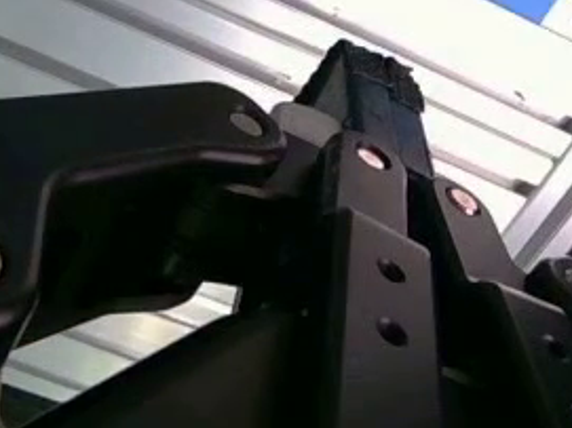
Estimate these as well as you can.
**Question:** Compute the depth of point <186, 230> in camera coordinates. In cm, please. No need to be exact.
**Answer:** Approx. 11 centimetres

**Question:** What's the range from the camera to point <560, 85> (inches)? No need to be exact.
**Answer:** Approx. 15 inches

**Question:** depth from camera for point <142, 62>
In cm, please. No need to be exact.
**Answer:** Approx. 38 centimetres

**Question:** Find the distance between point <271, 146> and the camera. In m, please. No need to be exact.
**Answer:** Approx. 0.11 metres

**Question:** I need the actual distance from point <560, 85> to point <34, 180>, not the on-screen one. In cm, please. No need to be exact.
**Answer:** Approx. 33 centimetres

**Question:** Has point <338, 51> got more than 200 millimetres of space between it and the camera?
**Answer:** No

